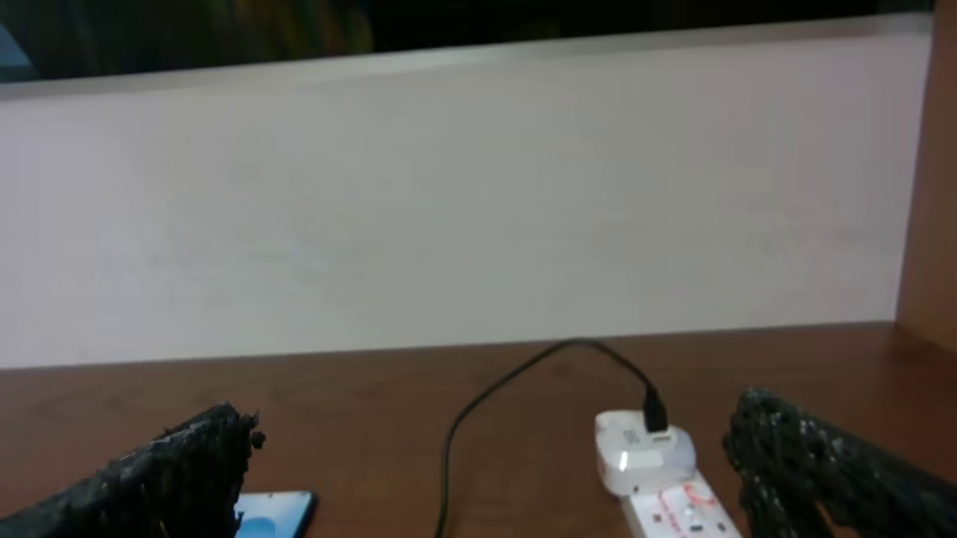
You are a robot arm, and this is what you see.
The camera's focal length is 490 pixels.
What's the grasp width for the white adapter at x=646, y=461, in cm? Close to 6.8 cm.
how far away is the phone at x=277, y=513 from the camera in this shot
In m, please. I'd estimate 0.380 m.
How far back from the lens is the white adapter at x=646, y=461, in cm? Looks like 34.5 cm.
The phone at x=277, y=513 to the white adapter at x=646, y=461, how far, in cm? About 28.6 cm.
